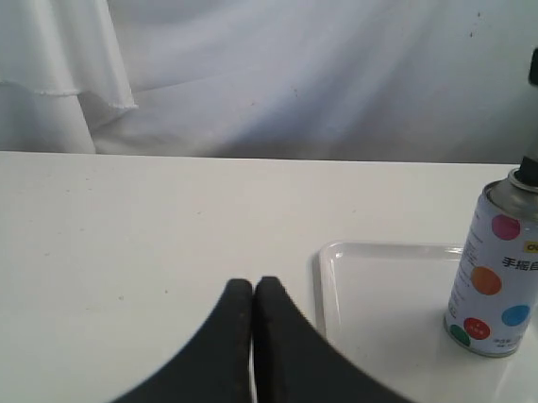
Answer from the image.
I need to know whether the tray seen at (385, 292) is less than 300 millimetres from the hand's fingertips.
Answer: no
